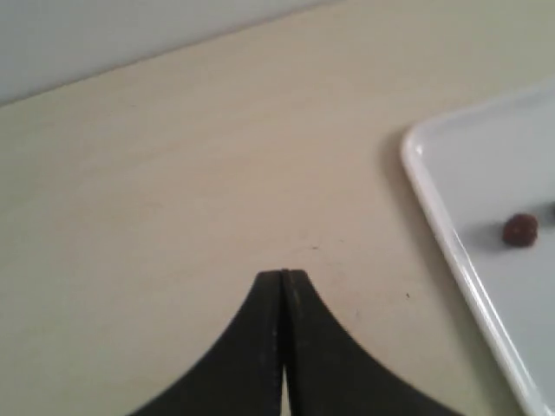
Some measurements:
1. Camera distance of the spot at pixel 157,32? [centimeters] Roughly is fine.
Close to 41 cm.
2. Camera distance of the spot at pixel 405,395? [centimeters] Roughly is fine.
Close to 6 cm.
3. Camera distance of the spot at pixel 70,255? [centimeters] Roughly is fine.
Close to 36 cm.
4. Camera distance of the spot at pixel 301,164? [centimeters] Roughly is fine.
Close to 37 cm.
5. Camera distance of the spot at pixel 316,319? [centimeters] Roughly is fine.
Close to 9 cm.
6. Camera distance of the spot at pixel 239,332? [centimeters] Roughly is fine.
Close to 8 cm.
